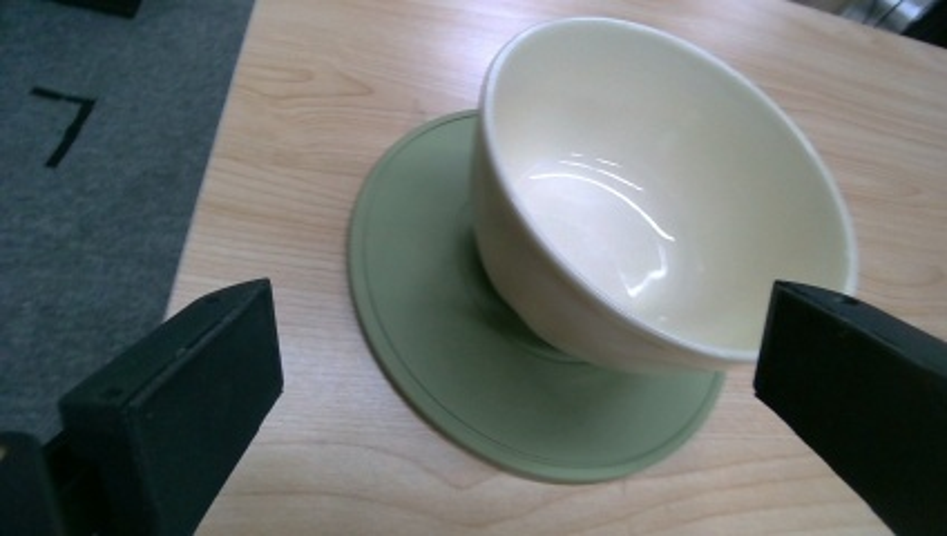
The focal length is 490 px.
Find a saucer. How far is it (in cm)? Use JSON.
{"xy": [447, 324], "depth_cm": 16.5}
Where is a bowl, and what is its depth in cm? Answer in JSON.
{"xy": [657, 188], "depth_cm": 19.1}
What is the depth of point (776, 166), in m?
0.168
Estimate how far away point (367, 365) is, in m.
0.156
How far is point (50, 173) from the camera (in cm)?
77.5
